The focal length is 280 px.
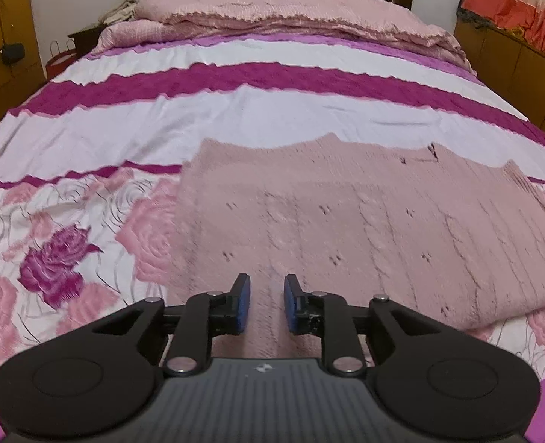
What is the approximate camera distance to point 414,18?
3.523 feet

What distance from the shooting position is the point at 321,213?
0.793ft

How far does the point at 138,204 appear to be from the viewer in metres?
0.238

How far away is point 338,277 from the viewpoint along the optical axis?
194mm

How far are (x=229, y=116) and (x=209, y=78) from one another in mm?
186

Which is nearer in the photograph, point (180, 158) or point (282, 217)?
point (282, 217)

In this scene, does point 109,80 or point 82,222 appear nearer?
point 82,222

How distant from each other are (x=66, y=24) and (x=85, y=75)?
1.785m

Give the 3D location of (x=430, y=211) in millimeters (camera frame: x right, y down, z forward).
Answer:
(156, -9, 246)

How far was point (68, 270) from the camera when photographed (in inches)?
7.36

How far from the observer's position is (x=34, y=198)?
0.235 metres

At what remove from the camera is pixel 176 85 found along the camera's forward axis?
1.477 feet

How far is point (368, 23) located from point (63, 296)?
123.6cm

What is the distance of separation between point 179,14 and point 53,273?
37.47 inches

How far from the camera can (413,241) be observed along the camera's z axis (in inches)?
8.42

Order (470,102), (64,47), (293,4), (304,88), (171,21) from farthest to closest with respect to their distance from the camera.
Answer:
(64,47) → (293,4) → (171,21) → (470,102) → (304,88)

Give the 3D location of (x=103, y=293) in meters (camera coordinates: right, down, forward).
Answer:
(-0.125, 0.055, 0.176)

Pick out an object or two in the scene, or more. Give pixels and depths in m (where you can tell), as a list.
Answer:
- folded pink quilt (285,13): 0.808 m
- bedspread (59,242): 0.204 m
- wooden dresser (510,66)
- pale pink knitted garment (360,213): 0.243 m
